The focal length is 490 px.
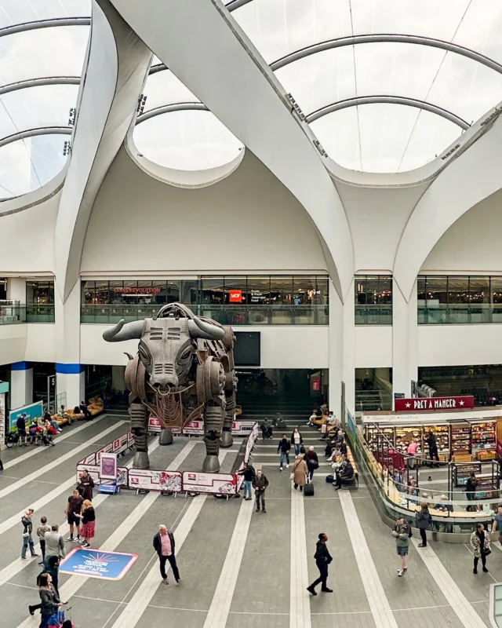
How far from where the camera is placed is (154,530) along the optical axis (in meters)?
11.4

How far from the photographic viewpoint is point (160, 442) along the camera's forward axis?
61.4 feet

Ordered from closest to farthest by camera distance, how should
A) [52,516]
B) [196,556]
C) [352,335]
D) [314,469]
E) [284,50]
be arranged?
[196,556], [52,516], [314,469], [284,50], [352,335]

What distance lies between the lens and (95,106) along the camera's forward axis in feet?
52.5

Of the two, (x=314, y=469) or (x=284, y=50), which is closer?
(x=314, y=469)

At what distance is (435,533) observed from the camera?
11.2 metres

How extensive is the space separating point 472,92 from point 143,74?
1330 centimetres

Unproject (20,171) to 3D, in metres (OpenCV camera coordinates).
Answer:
(-13.23, -8.15, 27.81)

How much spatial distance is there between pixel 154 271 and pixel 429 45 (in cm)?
1529

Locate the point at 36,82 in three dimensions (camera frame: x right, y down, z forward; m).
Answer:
(-8.91, -9.59, 20.16)

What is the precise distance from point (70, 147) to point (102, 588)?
1699cm

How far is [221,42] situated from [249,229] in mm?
11362

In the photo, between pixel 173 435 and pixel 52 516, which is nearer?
pixel 52 516

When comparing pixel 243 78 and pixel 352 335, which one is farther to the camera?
pixel 352 335

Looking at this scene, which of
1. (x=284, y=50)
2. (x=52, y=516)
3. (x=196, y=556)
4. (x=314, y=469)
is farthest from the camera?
(x=284, y=50)

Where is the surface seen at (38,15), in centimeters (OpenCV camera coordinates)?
(-723, -1013, 1648)

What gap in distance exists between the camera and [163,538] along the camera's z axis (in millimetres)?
8938

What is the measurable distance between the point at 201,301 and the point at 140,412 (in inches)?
417

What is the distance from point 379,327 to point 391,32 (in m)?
12.2

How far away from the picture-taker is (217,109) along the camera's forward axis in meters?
13.8

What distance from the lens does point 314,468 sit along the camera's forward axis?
14.5 meters

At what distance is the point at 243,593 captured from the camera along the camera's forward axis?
28.8 feet

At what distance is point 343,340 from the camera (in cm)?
2300
